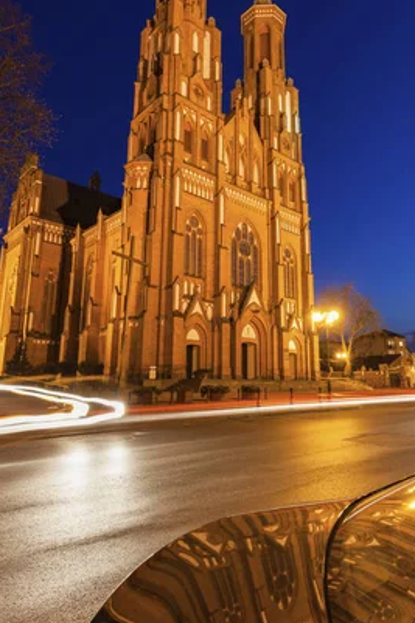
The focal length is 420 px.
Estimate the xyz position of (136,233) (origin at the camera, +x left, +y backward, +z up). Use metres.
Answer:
(4.97, -29.38, 5.53)

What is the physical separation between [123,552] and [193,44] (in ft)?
129

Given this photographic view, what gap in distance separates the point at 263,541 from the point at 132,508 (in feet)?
10.7

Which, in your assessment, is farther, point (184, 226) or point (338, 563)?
point (184, 226)

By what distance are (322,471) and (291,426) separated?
5.37m

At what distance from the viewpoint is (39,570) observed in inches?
121

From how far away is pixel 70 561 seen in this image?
3.21 m

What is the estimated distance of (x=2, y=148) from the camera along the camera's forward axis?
567 inches

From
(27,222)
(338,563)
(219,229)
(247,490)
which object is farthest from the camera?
(27,222)

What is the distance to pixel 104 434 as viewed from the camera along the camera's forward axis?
10.1 metres

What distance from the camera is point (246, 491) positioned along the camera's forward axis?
4.90 metres

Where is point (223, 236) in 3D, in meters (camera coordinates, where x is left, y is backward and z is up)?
(-1.25, -31.77, 5.81)

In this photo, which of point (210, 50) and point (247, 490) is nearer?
point (247, 490)

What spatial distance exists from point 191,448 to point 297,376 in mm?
27931

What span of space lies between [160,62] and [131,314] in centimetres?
2103

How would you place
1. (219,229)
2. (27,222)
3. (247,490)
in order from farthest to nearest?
(27,222)
(219,229)
(247,490)

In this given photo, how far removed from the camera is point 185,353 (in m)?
28.8

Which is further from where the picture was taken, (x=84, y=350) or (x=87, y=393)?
(x=84, y=350)

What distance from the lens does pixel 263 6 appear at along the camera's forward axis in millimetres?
41825

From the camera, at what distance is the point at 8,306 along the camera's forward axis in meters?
42.7

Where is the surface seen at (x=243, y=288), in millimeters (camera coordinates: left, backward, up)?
(-2932, -33170, 1931)

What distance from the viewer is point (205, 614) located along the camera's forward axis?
3.83 feet

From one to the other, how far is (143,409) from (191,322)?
12.9m
